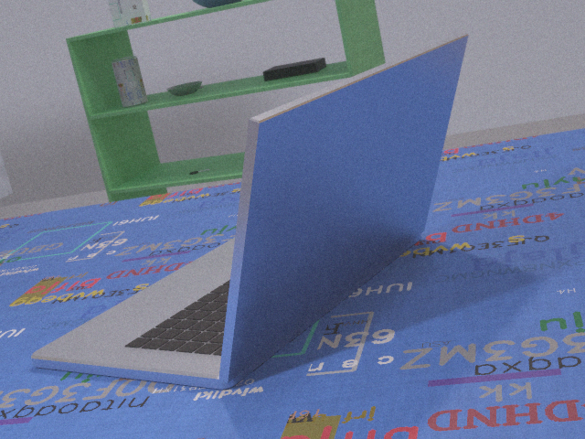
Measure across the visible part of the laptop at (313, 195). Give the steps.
True size: about 41.0 cm
Endpoints: (87, 374), (457, 82)
Apparent size = sqrt((457 - 87)^2 + (374 - 82)^2) = 471 px
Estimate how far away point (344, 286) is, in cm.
76.1
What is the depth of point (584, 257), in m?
0.75
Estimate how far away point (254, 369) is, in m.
0.67
